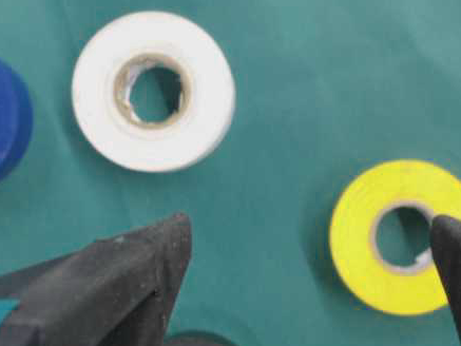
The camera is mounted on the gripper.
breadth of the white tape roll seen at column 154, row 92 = 8 cm
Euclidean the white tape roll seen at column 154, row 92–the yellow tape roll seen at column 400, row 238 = 15 cm
